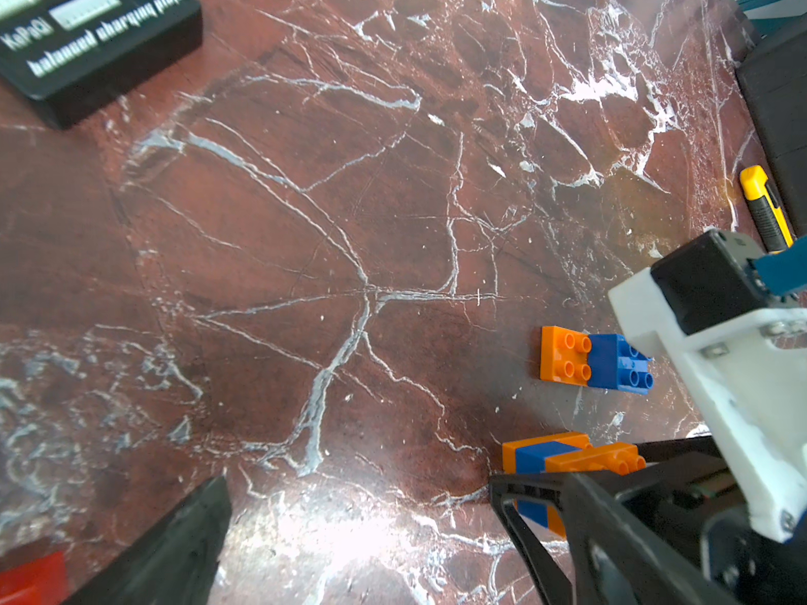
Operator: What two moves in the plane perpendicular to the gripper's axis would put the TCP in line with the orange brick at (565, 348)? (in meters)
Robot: right: 0.105, down: 0.034
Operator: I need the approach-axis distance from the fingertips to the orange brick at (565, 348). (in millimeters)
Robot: 112
